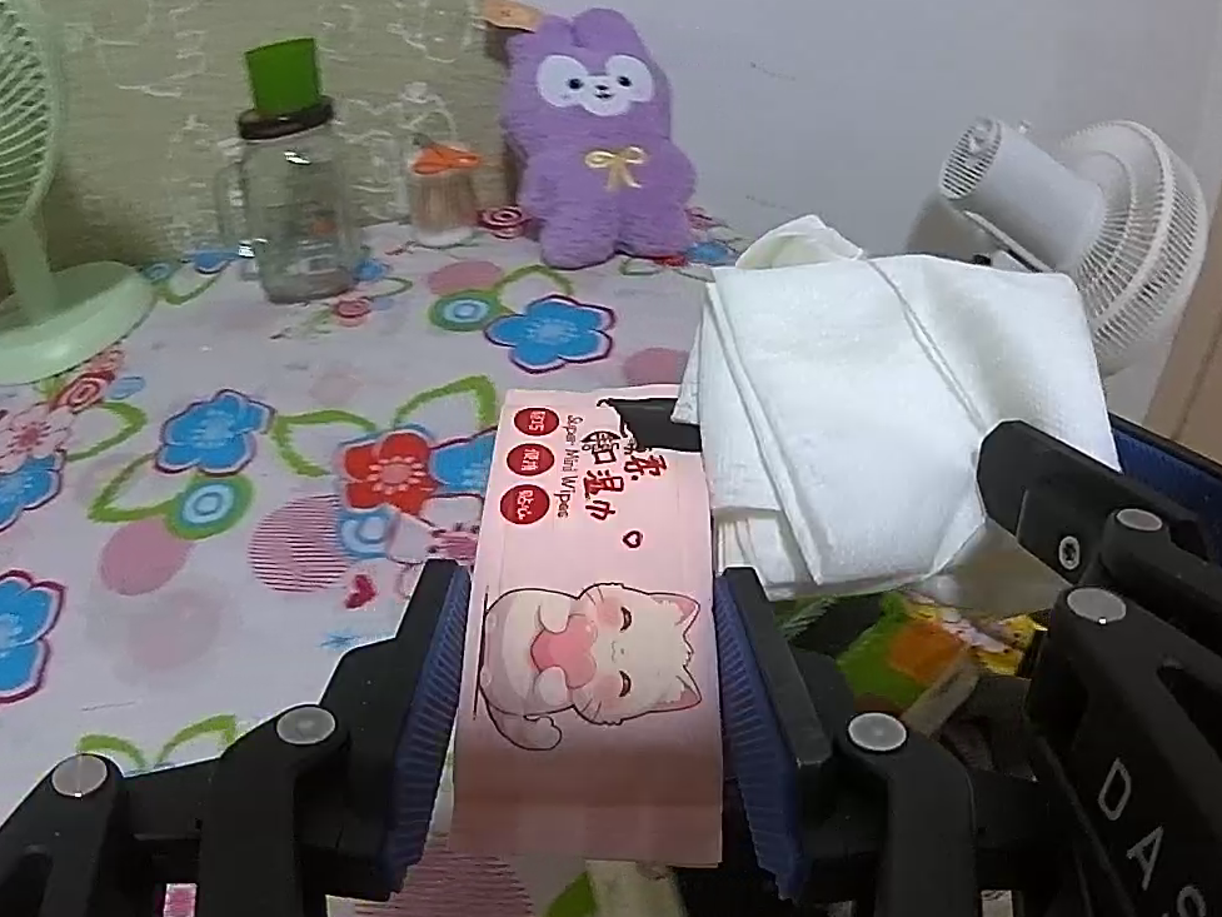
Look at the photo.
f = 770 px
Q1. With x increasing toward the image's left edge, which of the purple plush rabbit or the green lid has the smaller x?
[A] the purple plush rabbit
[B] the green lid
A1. [A] the purple plush rabbit

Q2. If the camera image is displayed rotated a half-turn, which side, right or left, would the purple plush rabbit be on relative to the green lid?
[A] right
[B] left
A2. [B] left

